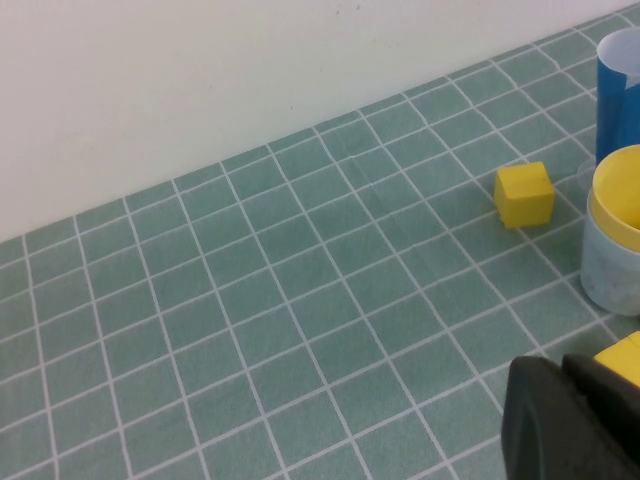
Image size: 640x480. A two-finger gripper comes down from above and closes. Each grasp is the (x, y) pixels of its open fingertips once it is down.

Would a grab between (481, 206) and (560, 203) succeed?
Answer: Yes

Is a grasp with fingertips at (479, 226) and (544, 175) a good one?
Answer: Yes

